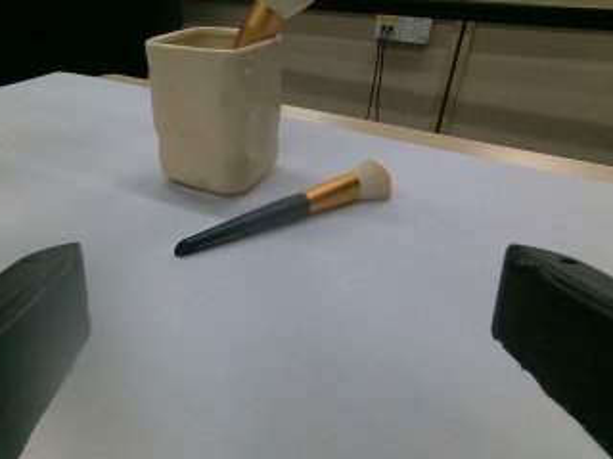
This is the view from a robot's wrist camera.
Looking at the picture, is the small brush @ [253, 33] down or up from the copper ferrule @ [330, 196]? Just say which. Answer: Up
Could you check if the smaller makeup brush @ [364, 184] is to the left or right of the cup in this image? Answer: Right
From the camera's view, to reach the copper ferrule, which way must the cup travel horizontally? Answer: Right
